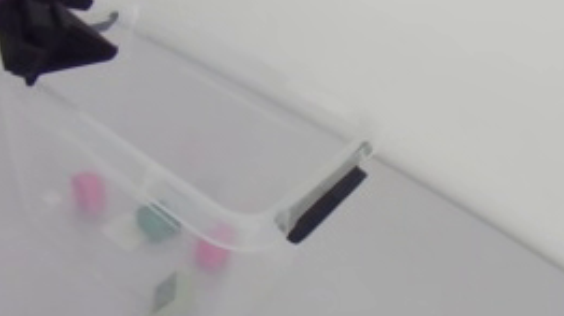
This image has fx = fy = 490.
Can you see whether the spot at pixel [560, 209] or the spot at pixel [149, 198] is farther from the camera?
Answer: Comparing the spot at pixel [149, 198] and the spot at pixel [560, 209], the more distant object is the spot at pixel [560, 209].
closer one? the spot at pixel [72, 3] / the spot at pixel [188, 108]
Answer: The nearer to the camera, of the spot at pixel [72, 3] and the spot at pixel [188, 108], is the spot at pixel [72, 3].
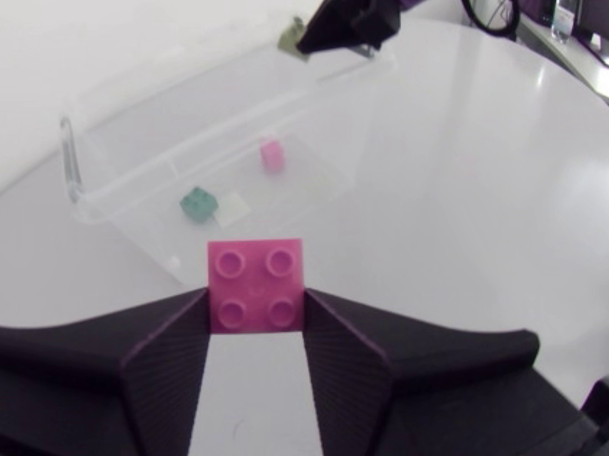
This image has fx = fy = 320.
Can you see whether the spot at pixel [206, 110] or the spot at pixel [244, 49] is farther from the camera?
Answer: Comparing the spot at pixel [244, 49] and the spot at pixel [206, 110], the more distant object is the spot at pixel [244, 49].
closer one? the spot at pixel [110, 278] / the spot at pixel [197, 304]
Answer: The nearer to the camera, of the spot at pixel [110, 278] and the spot at pixel [197, 304], is the spot at pixel [197, 304].
